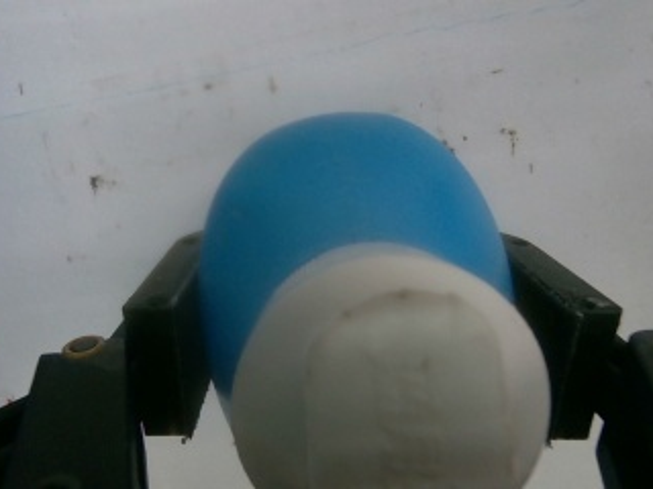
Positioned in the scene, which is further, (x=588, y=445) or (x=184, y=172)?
(x=588, y=445)

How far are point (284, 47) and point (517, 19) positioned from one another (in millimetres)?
116

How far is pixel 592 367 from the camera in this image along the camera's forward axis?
0.074 metres

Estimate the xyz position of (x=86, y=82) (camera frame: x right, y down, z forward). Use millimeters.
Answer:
(-120, -81, 215)

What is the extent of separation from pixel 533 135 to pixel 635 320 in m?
0.116

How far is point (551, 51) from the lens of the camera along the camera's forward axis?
225 mm

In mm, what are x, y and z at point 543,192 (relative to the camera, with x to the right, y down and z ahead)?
(112, -27, 234)

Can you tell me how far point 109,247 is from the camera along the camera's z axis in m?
0.226

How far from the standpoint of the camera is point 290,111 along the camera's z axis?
0.728ft

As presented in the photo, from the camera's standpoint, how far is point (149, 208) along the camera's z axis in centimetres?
22.4

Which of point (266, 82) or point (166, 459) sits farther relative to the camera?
point (166, 459)

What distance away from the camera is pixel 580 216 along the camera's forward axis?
0.237 meters

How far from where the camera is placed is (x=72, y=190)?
221 mm

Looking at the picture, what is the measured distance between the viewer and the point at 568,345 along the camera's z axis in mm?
74

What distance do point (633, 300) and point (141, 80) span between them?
0.282m

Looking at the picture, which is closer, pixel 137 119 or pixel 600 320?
pixel 600 320

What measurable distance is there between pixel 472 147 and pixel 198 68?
14.3 cm
